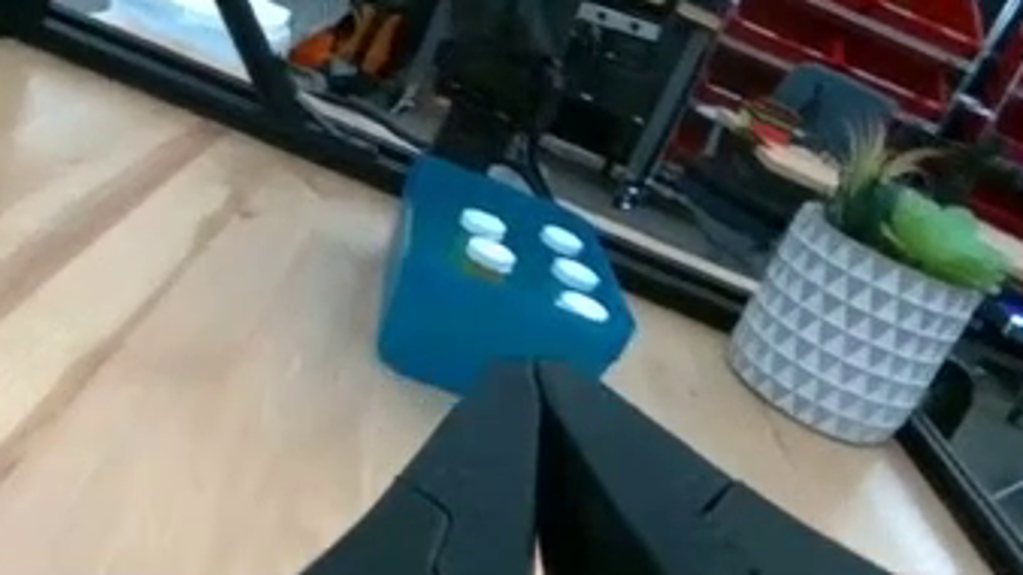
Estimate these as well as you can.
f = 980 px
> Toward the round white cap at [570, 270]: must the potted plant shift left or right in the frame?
left
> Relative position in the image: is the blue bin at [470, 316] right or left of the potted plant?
left
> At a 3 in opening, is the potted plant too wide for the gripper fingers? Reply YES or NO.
YES
